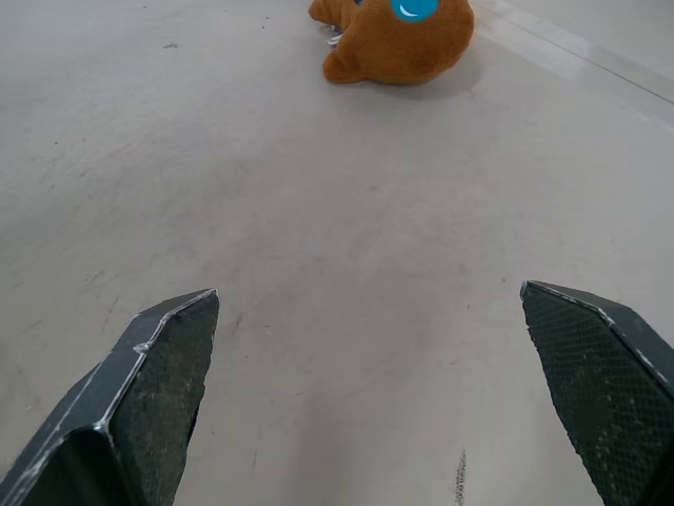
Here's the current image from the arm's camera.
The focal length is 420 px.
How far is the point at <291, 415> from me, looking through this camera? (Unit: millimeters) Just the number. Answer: 146
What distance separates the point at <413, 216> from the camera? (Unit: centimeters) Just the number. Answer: 20.1
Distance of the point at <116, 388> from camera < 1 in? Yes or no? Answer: no
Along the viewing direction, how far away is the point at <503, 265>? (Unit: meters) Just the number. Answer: 0.187
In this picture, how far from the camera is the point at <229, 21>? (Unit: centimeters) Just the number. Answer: 29.0
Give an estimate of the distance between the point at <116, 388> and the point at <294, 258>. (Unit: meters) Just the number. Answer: 0.126
